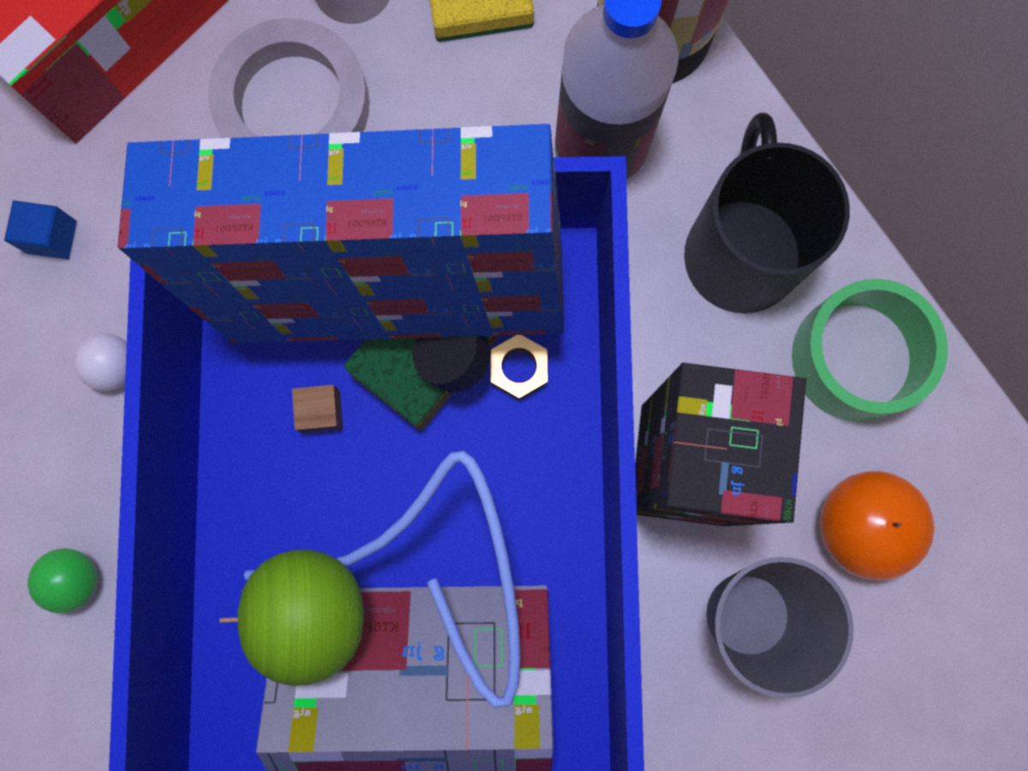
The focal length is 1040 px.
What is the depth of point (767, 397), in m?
0.55
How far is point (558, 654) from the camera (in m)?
0.70
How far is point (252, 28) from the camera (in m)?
0.75
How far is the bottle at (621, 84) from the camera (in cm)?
62.0
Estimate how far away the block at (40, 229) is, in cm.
74.3
